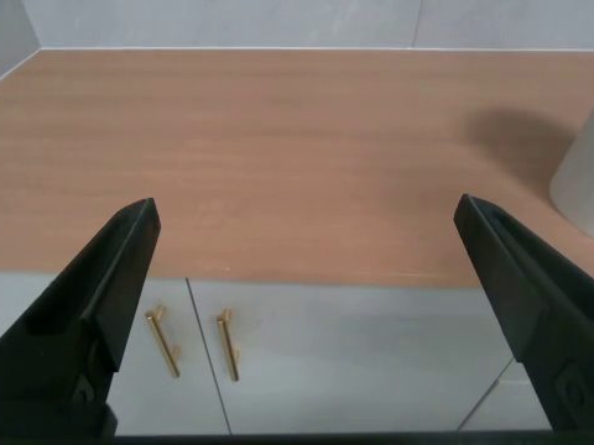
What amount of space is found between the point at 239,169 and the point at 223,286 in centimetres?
16.6

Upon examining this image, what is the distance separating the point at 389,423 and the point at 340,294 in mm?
455

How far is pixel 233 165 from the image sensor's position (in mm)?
538

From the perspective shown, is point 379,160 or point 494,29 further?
point 494,29

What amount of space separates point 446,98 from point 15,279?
69.5 centimetres

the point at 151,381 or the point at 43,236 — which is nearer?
the point at 43,236

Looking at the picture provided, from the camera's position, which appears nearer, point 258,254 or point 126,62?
point 258,254

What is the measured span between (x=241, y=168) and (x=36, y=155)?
29.5cm

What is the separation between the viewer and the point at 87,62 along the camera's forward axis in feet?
2.62

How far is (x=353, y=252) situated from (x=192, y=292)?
18.4 centimetres

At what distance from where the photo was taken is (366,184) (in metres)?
0.51

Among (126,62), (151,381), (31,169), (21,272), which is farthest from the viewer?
(126,62)

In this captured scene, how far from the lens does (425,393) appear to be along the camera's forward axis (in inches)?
25.34

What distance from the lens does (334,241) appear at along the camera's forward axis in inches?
17.23

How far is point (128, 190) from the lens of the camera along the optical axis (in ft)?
1.61

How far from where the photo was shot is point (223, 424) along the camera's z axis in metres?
0.81

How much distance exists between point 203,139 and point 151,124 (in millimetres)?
99

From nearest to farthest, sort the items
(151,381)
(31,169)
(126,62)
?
(31,169) < (151,381) < (126,62)

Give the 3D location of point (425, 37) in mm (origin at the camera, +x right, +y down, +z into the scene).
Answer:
(264, -384, 849)

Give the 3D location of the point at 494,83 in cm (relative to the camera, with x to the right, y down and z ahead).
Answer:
(36.2, -25.6, 75.7)

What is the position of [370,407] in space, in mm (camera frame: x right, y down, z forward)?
(127, 323, 704)

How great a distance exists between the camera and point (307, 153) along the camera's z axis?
1.849 ft

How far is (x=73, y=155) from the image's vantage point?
0.55 metres
